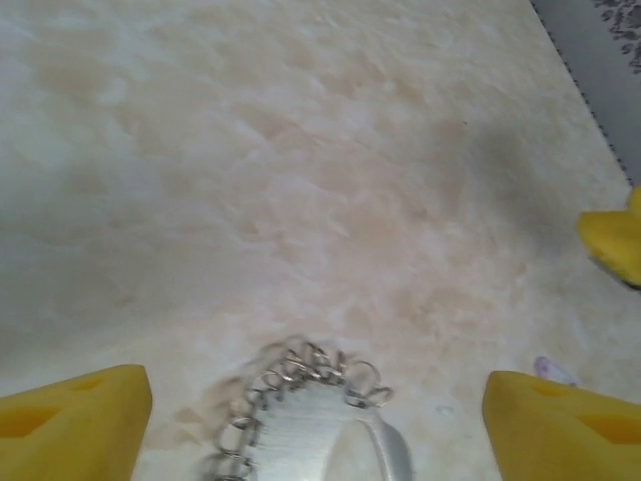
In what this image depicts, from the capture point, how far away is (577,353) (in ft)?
1.185

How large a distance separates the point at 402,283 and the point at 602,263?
0.501 ft

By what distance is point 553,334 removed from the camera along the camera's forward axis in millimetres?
355

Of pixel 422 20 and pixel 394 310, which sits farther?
pixel 422 20

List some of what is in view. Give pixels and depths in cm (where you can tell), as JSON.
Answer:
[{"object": "key", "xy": [553, 369], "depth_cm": 34.0}, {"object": "ring", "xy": [300, 425]}]

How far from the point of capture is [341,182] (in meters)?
0.307

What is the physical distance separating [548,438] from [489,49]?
525 mm

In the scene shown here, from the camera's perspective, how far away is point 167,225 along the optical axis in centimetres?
23.8

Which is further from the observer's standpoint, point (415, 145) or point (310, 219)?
point (415, 145)

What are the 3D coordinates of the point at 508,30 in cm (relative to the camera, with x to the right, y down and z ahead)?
(26.0, -28.5, 52.1)

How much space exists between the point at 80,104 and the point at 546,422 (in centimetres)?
27.7

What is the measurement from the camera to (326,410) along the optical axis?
0.241 m

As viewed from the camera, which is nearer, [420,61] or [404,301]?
[404,301]

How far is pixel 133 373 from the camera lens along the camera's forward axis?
8.7 cm

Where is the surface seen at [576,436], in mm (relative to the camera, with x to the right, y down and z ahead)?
(42, 31, 63)

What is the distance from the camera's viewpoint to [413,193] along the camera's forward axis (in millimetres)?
338

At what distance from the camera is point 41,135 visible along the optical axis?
0.224m

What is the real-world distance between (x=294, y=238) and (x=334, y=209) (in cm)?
4.2
